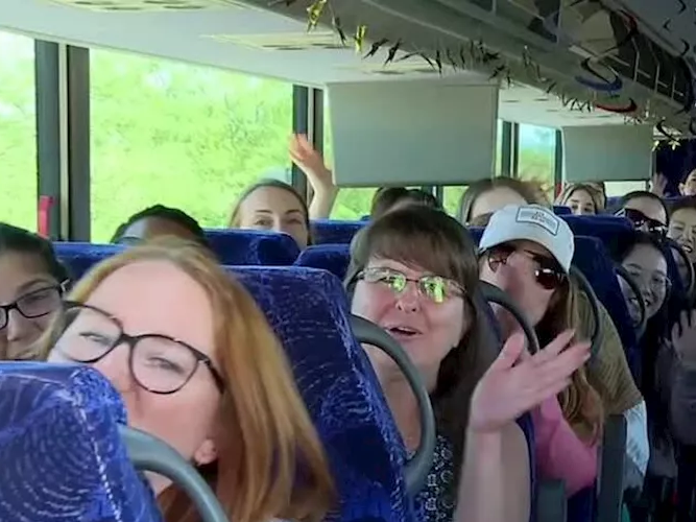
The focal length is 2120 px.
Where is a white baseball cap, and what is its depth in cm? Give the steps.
Position in the image: (531, 230)
Edges: (490, 220), (572, 241)
Size in pixels = √((572 − 490)² + (241 − 220)²) = 85 px
Actual size ≈ 17.0 cm
Depth = focal length × actual size / size in pixels = 2120 × 17.0 / 85 = 424.0 cm
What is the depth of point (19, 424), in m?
2.243
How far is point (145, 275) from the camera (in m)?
2.709
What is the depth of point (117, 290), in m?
2.685
